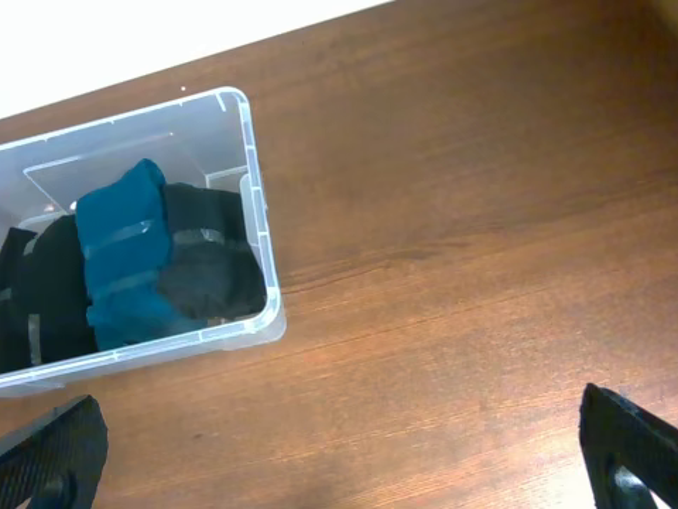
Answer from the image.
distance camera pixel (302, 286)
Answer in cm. About 55.4 cm.
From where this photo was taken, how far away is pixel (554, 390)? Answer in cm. 48.6 cm.
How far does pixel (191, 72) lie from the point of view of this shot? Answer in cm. Estimated at 70.3 cm.
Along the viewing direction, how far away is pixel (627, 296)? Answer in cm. Pixel (627, 296) sits about 51.4 cm away.
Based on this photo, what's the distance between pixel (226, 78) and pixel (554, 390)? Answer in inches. Approximately 23.9 in.
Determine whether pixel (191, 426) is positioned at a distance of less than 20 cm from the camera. no
